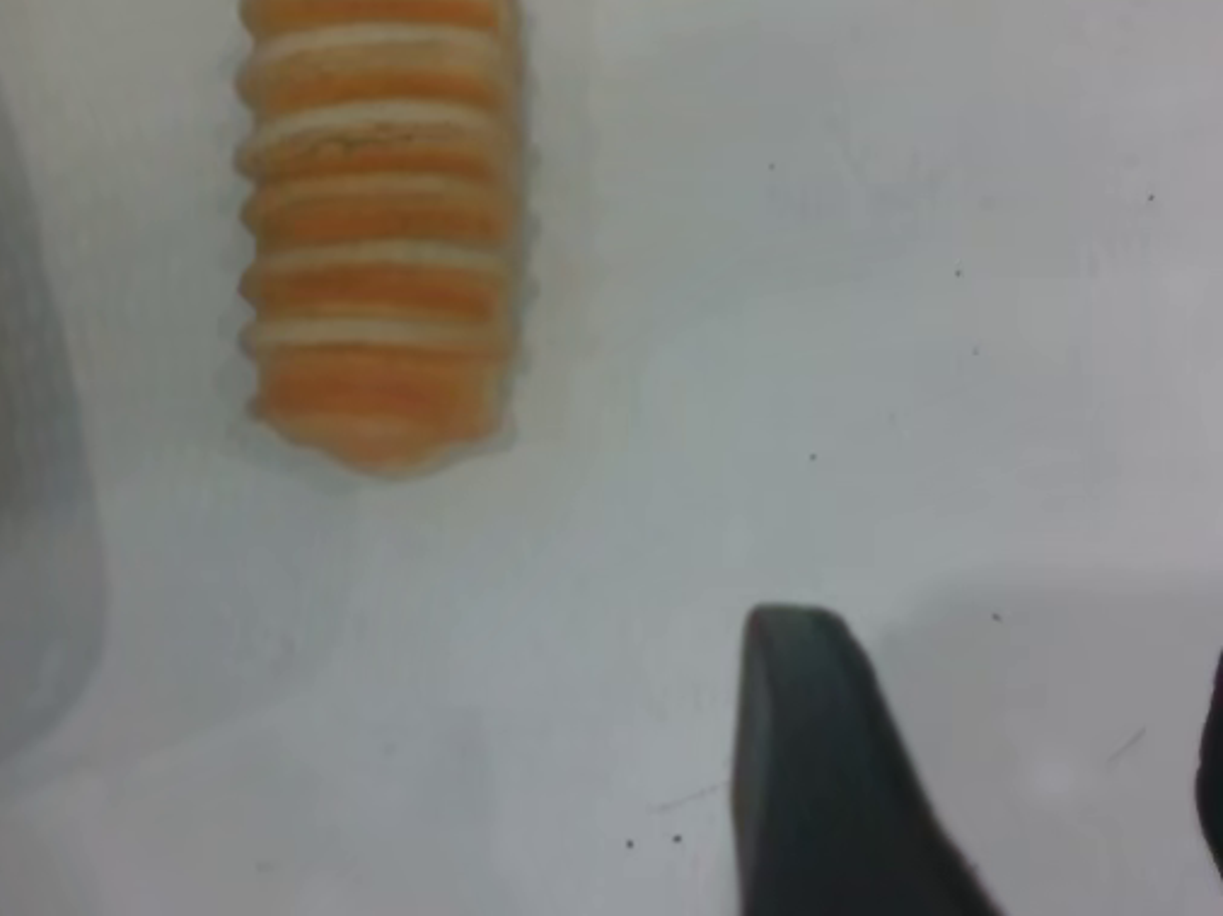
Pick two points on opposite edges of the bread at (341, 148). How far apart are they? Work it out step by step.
Real span ~ 6.1 cm
Endpoints: (240, 150), (518, 147)
Apparent span = sqrt((518 - 240)**2 + (150 - 147)**2) = 278 px
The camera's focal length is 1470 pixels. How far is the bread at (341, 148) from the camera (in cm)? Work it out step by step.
Distance = focal length * real span / apparent span = 1470 * 6.1 / 278 = 32.3 cm
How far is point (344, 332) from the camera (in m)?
0.300
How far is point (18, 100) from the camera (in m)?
0.382
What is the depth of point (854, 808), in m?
0.092
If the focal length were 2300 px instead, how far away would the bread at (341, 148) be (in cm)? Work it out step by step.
Distance = focal length * real span / apparent span = 2300 * 6.1 / 278 = 50.5 cm
